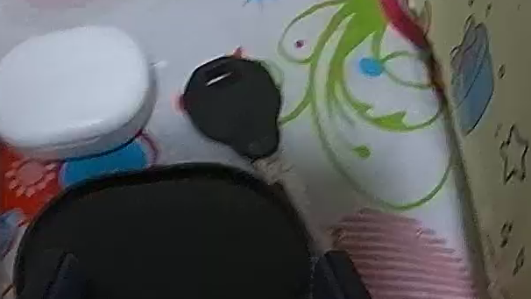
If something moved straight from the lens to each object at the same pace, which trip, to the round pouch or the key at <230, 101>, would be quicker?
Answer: the round pouch
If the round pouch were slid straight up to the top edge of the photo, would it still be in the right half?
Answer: no
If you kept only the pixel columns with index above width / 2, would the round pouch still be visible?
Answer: no
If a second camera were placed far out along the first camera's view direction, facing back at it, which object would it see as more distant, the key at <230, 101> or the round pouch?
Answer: the round pouch
